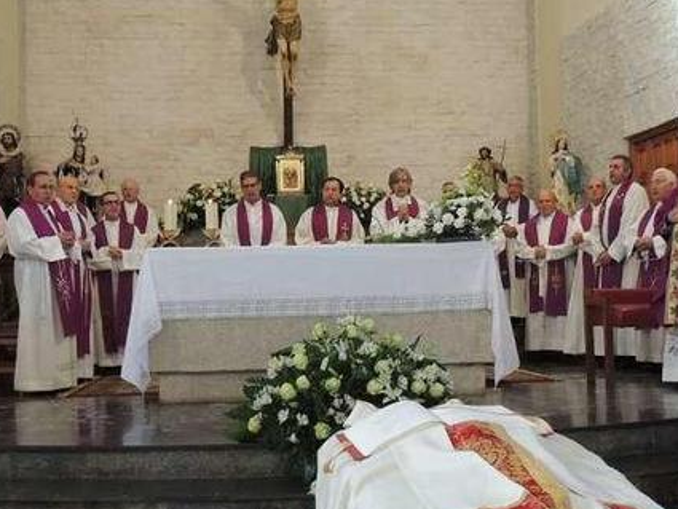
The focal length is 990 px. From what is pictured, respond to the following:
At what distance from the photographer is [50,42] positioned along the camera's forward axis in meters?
12.5

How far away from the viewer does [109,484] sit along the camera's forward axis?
4.27 meters

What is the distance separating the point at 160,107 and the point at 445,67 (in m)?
3.71

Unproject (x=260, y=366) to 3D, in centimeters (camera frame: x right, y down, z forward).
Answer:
(-50, 71, 631)

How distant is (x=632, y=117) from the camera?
10314 millimetres

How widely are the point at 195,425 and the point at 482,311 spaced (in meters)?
2.08

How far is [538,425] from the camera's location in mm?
2207

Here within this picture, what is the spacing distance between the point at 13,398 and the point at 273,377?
401 centimetres

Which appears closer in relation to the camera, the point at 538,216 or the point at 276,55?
the point at 538,216

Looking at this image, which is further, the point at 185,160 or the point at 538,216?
the point at 185,160

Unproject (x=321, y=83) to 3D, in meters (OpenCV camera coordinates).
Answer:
(-0.22, -2.21, 12.89)

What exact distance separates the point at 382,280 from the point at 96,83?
7.44 m

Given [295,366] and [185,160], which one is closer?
[295,366]

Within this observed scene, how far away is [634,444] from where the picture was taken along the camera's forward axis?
15.5ft

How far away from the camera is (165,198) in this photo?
40.9ft

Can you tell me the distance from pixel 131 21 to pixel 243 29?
1404 millimetres

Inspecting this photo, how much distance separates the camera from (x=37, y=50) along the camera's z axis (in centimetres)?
1253

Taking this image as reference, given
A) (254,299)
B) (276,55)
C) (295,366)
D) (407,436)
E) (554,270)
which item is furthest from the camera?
(276,55)

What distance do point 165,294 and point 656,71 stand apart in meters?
5.90

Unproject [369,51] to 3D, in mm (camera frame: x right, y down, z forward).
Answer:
(395, -2624, 12926)

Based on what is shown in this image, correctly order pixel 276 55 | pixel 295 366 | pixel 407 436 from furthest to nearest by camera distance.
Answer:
pixel 276 55 > pixel 295 366 > pixel 407 436

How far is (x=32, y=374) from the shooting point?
7882mm

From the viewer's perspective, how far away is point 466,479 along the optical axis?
1.75m
